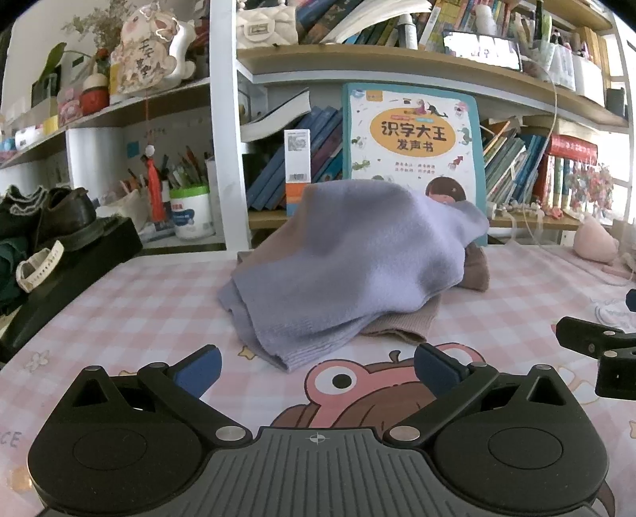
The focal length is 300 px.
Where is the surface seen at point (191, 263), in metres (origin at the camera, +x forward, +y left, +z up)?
(0.422, 0.192, 0.016)

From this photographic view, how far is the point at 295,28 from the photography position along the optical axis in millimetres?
352

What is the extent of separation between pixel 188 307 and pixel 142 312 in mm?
57

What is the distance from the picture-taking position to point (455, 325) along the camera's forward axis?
0.253 metres

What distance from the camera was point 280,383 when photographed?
200 mm

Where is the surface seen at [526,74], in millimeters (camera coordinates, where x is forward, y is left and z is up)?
(353, -387, 372)

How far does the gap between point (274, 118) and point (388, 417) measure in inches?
17.68

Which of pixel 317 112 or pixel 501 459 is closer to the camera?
pixel 501 459

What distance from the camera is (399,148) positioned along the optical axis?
0.436 m

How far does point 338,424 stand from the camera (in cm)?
16.5

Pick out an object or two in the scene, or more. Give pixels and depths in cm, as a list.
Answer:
- lilac knitted garment (350, 271): 25.7 cm
- brownish-pink garment (402, 324): 24.9 cm
- pink checked table cover (131, 302): 31.2 cm

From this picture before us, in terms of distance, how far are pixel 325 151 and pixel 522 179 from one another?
42.6cm

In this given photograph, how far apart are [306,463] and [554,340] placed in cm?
27.9

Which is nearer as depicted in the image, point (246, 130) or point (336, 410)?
point (336, 410)

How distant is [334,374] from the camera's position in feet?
0.680

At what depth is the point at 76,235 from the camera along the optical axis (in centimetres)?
35.2

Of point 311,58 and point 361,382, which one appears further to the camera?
point 311,58

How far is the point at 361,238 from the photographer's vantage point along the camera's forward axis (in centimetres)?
27.6
